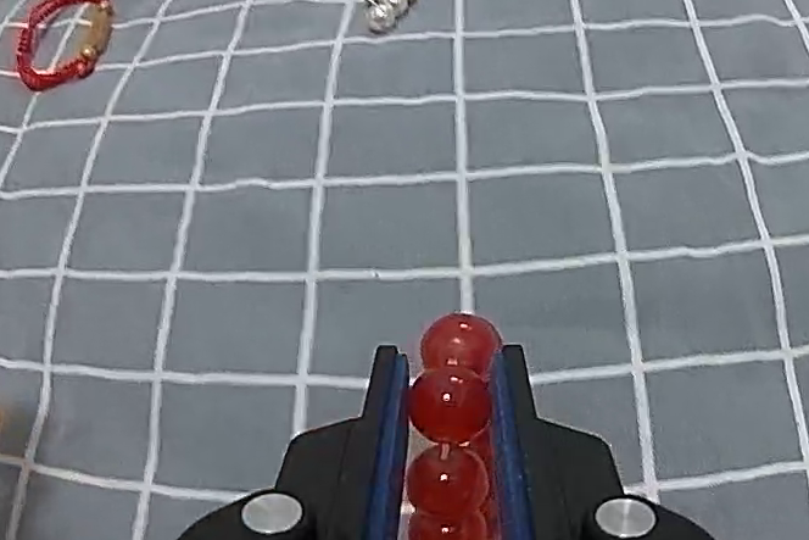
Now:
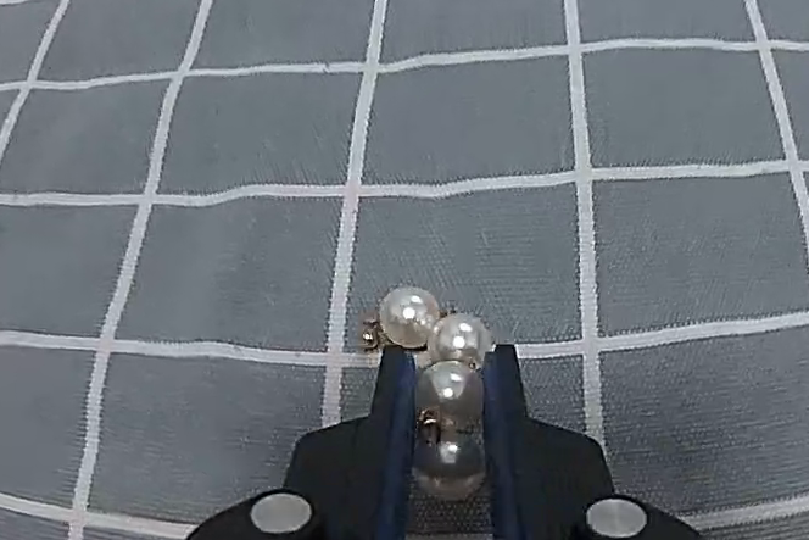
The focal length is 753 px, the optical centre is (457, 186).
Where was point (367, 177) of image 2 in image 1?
out of view
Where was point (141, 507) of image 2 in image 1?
[259, 50]
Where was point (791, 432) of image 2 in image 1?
[547, 13]
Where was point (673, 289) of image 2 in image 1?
out of view
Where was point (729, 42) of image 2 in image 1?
out of view
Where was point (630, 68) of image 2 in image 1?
out of view
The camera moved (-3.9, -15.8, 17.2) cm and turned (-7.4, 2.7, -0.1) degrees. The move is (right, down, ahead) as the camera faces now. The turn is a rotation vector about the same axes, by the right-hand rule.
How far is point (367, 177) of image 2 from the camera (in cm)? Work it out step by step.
Same point in image 1: out of view, so can't triangulate
Depth by eye ≈ 16.2 cm
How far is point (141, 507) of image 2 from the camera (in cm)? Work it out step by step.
Same point in image 1: (259, 50)
Lens distortion: too large to triangulate
Depth by eye ≈ 12.3 cm
